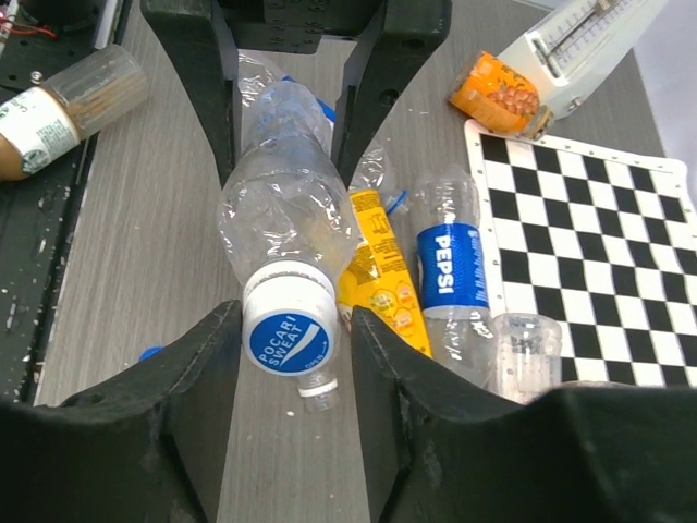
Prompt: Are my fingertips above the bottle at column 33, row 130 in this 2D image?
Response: No

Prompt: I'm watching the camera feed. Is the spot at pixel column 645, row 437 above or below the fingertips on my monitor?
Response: Below

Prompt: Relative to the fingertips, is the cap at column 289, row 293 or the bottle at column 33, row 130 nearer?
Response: The cap

